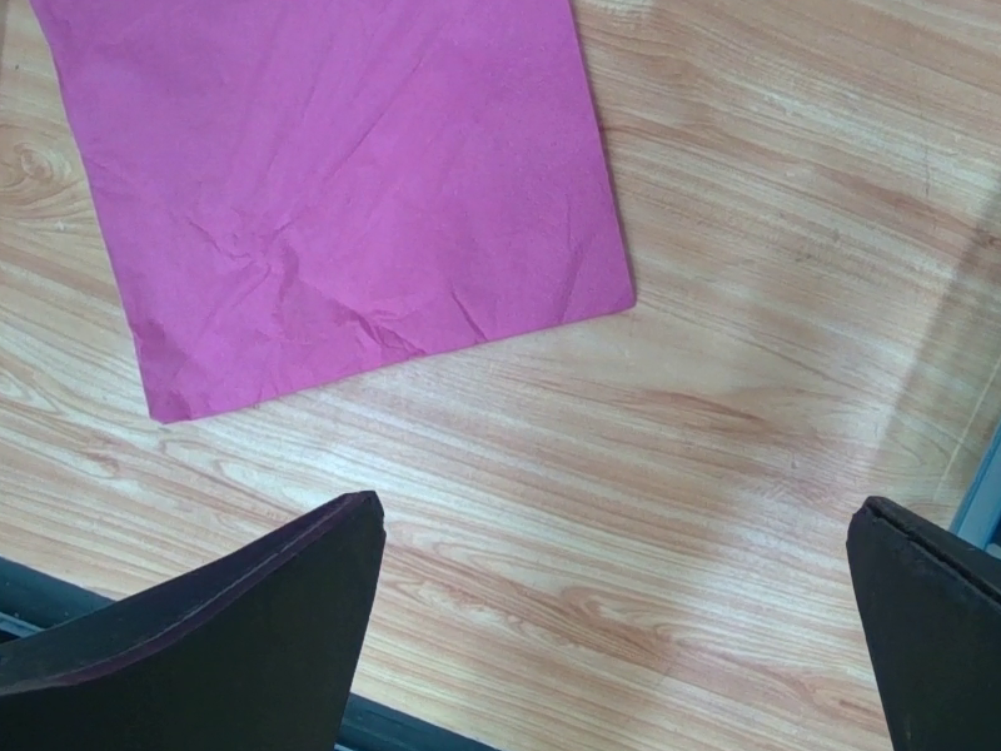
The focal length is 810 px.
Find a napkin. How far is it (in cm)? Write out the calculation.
Location: (314, 159)
Edges: (93, 199), (587, 75)
Size in pixels = √((587 − 93)² + (199 − 75)²) = 509 px
Actual size ≈ 19.8 cm
Depth = focal length × actual size ÷ size in pixels = 810 × 19.8 ÷ 509 = 31.5 cm
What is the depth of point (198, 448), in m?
0.329
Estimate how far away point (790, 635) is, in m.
0.315
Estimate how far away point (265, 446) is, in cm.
32.6
